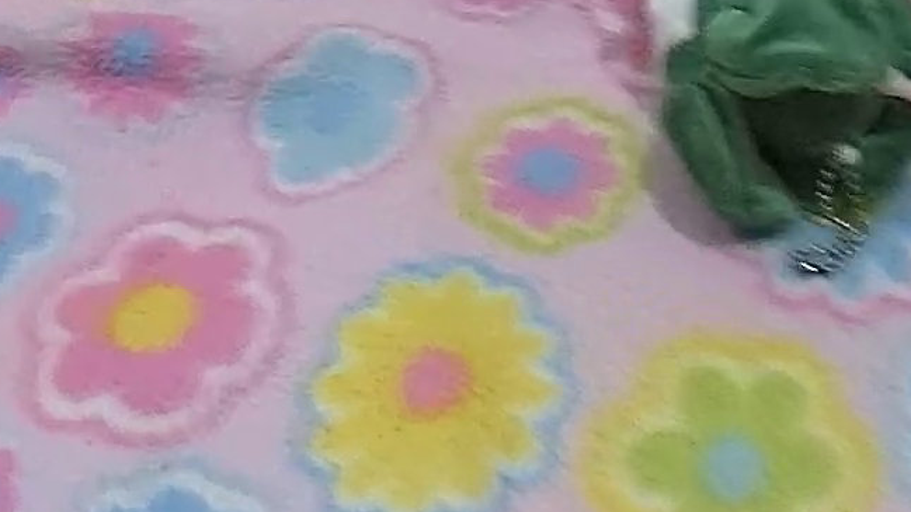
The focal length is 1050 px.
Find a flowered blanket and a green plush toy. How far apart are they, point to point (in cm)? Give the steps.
Flowered blanket: pixel (27, 195), depth: about 25.4 cm
Green plush toy: pixel (783, 69), depth: about 21.9 cm
Difference in the image plane: about 18.9 cm
Depth difference = 25.4 - 21.9 = 3.5 cm
Total distance = sqrt(difference in the image plane^2 + depth difference^2) = sqrt(18.9^2 + 3.5^2) = 19.2 cm
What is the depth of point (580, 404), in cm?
22.4
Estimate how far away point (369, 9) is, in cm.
29.8
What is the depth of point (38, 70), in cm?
27.2
